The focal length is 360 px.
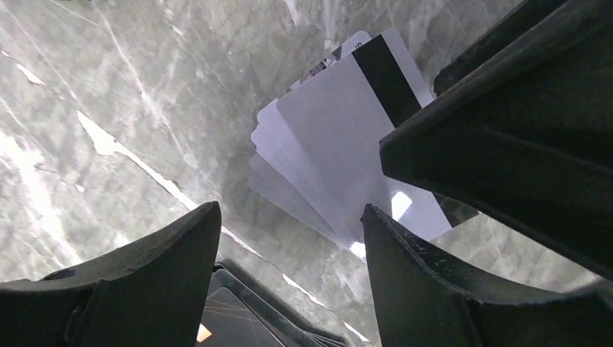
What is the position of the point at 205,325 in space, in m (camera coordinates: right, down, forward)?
(-0.049, 0.073, 0.173)

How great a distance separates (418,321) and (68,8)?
166mm

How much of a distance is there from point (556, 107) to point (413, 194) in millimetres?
85

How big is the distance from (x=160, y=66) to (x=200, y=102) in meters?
0.021

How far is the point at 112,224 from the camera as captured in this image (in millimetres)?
166

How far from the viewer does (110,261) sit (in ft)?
0.275

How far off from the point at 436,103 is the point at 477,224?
93 millimetres

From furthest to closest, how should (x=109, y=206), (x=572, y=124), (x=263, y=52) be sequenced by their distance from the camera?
1. (x=109, y=206)
2. (x=263, y=52)
3. (x=572, y=124)

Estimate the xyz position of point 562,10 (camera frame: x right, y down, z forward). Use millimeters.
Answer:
(47, -30, 65)

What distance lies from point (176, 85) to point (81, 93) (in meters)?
0.041

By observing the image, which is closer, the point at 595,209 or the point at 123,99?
the point at 595,209

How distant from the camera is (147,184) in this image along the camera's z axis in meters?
0.160

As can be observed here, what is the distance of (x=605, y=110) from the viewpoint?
6.6 centimetres

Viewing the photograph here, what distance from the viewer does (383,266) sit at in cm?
11.1

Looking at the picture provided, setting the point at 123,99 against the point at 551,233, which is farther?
the point at 123,99

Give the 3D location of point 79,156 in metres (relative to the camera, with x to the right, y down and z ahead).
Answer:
(-0.101, -0.007, 0.157)

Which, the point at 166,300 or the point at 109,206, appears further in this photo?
the point at 109,206

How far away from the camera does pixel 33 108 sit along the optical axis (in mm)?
151

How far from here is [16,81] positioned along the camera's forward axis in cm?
14.8

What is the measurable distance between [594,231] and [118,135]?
16.6 centimetres

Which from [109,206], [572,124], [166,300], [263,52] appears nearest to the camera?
[572,124]

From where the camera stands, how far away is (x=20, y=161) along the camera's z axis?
0.518 feet

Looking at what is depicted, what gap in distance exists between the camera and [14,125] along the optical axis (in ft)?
0.503
